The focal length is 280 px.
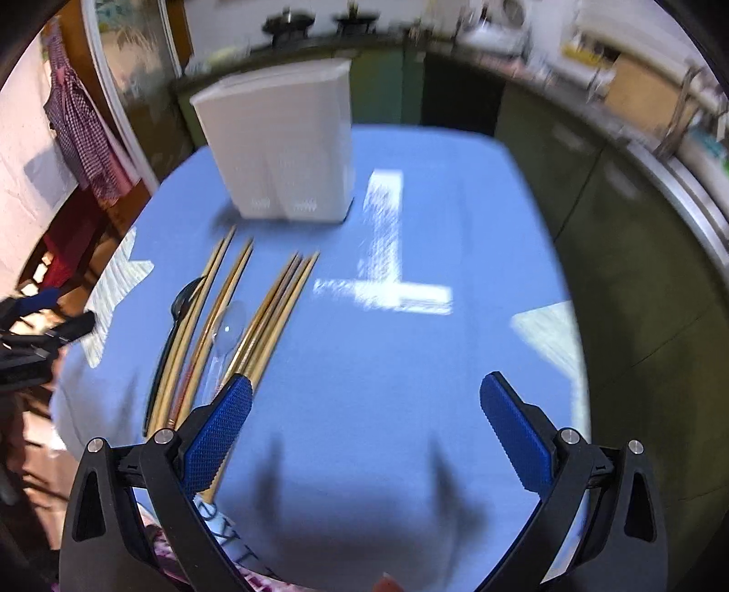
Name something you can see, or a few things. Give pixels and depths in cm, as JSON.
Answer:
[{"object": "chopsticks", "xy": [273, 314], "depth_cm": 22.6}]

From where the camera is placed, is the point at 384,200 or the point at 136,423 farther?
the point at 384,200

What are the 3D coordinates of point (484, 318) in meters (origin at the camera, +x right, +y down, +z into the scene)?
(0.101, 0.015, 0.218)

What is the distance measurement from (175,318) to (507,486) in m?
0.31

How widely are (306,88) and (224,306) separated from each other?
0.649 feet

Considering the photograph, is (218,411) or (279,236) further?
(279,236)

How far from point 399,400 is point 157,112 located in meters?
1.56

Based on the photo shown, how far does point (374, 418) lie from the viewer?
7.11 inches

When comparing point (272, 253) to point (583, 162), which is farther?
point (583, 162)

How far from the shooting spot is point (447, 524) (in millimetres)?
135

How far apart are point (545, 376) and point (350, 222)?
236 mm

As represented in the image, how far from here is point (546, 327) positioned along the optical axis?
0.684 feet

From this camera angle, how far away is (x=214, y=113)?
183 mm

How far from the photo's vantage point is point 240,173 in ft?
0.81

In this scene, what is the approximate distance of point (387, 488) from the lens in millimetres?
153

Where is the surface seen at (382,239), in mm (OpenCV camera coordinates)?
(20, -60, 270)

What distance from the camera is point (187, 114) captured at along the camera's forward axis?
1.10 m

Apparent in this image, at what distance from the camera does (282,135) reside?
0.665 ft
